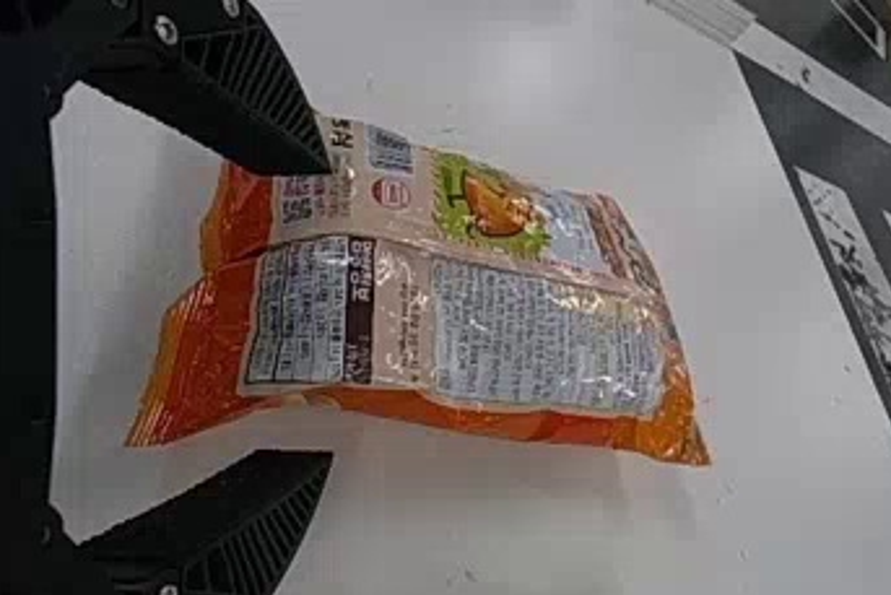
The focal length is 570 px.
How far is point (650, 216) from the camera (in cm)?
42.7
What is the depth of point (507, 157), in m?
0.37
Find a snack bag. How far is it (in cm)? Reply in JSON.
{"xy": [429, 292], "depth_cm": 21.3}
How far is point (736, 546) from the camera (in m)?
0.31
